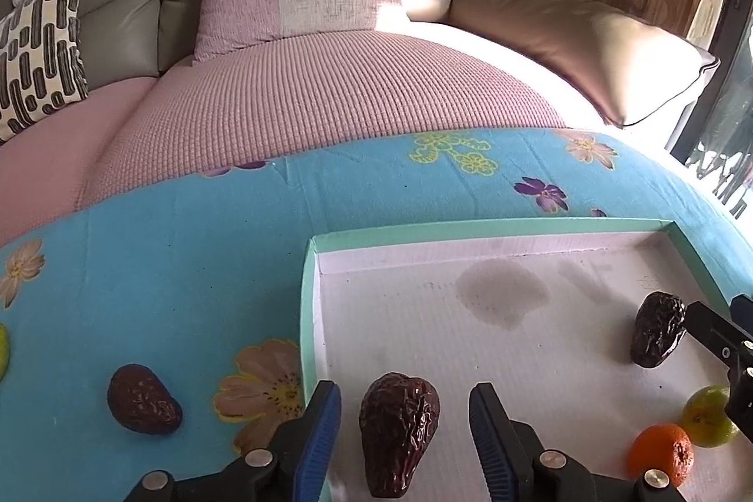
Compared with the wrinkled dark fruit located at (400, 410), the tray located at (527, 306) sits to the right in the photo.
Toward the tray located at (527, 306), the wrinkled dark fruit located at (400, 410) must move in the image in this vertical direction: up.
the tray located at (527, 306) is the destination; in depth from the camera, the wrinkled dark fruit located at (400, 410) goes farther
